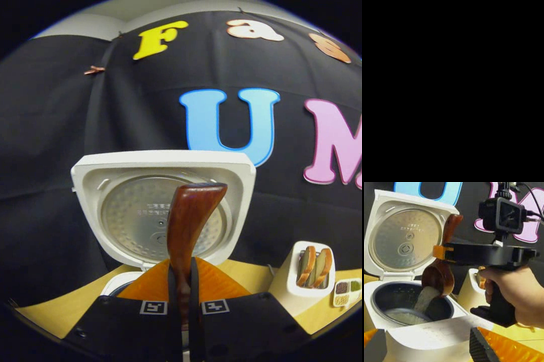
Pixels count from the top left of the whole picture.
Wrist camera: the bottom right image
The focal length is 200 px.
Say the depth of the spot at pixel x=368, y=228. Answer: 39.0 cm
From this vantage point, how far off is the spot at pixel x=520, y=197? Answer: 81.3 cm
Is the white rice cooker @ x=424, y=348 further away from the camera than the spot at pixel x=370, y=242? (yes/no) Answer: No
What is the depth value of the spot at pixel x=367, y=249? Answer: 41.9 cm
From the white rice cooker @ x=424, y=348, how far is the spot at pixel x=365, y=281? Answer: 55.9 cm
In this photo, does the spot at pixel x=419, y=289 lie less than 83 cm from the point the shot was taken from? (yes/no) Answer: Yes
